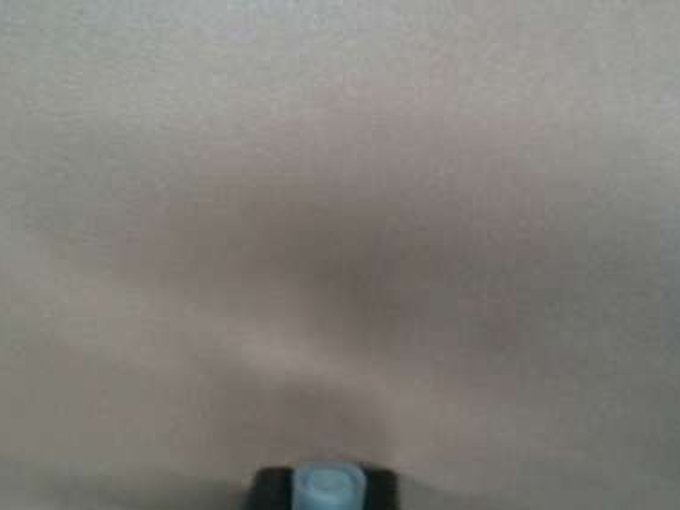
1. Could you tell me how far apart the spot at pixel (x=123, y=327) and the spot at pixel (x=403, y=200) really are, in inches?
Approximately 2.5 inches.
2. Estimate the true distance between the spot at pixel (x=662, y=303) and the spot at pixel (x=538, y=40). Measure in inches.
Approximately 2.3 inches.
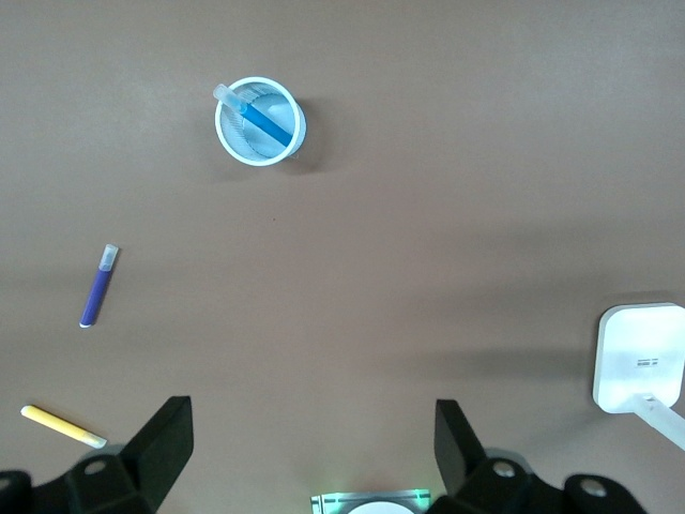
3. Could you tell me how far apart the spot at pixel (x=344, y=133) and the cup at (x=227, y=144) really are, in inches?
Approximately 6.1 inches.
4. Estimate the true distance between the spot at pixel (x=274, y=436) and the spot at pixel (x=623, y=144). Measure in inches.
Approximately 25.3 inches.
